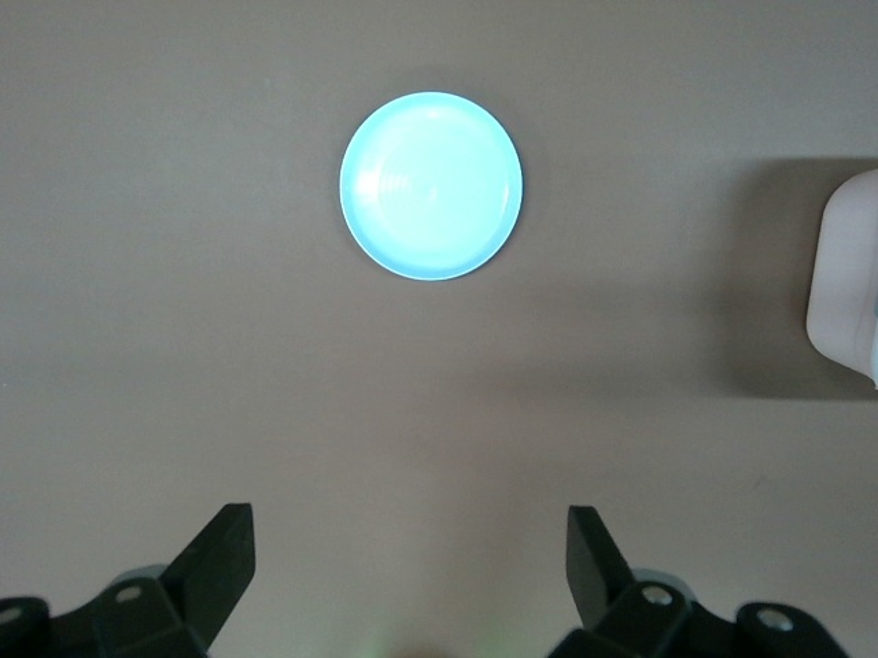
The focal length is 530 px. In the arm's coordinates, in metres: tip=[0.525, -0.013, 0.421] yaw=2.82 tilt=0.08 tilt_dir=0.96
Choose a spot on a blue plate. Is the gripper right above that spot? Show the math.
Blue plate: pixel (431, 167)
Where the gripper would land: (443, 327)
Error right in the image ≈ -0.009 m
Error up in the image ≈ 0.168 m
Image right, in the arm's axes = (cos(yaw), sin(yaw)) = (cos(2.82), sin(2.82)) = (-0.949, 0.316)
Image up, in the arm's axes = (-sin(yaw), cos(yaw)) = (-0.316, -0.949)
Move = error right · image right + error up · image up = -0.009 · (-0.949, 0.316) + 0.168 · (-0.316, -0.949) = (-0.045, -0.162) m
Target = tip + move = (0.525, -0.013) + (-0.045, -0.162) = (0.480, -0.175) m
Distance to move = √((-0.045)² + (-0.162)²) = 0.168 m
Lined up (within 0.02 m)? 0.168 ≥ 0.02, so no
